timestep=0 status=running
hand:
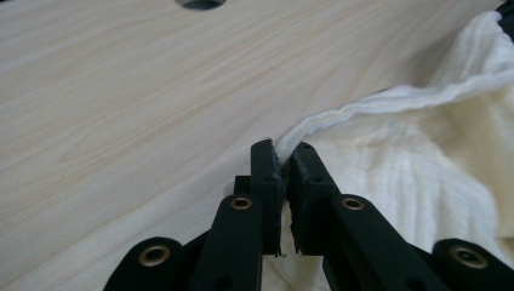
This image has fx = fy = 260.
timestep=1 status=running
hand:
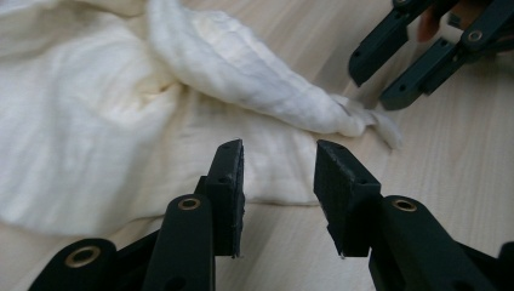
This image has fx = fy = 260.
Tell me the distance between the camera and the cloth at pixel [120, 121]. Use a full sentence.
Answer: From the viewpoint of this photo, the cloth at pixel [120, 121] is 15.2 centimetres away.
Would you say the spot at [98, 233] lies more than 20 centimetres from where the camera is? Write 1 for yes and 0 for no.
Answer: 0
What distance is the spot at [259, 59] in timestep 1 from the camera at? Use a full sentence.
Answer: Along the camera's viewing axis, the spot at [259, 59] in timestep 1 is 14.7 centimetres out.
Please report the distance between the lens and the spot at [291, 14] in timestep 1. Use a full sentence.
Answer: In camera coordinates, the spot at [291, 14] in timestep 1 has a depth of 22.6 centimetres.
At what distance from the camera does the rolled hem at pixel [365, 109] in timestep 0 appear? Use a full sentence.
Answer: The rolled hem at pixel [365, 109] in timestep 0 has a depth from the camera of 15.4 centimetres.
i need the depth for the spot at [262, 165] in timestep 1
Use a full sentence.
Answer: Judging by eye, the spot at [262, 165] in timestep 1 is 14.9 centimetres from the camera.
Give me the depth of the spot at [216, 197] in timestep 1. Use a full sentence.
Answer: Seen from the camera, the spot at [216, 197] in timestep 1 lies at a depth of 7.2 centimetres.
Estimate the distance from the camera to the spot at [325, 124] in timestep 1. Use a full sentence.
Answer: From where the picture was taken, the spot at [325, 124] in timestep 1 is about 14.8 centimetres away.
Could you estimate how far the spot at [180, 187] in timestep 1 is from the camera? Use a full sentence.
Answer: The spot at [180, 187] in timestep 1 sits 13.7 centimetres from the camera.
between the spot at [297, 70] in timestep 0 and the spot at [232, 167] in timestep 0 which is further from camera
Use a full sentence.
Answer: Checking the spot at [297, 70] in timestep 0 against the spot at [232, 167] in timestep 0, the farther from the camera turns out to be the spot at [297, 70] in timestep 0.
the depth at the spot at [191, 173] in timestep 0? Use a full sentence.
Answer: The distance between the lens and the spot at [191, 173] in timestep 0 is 15.1 centimetres.
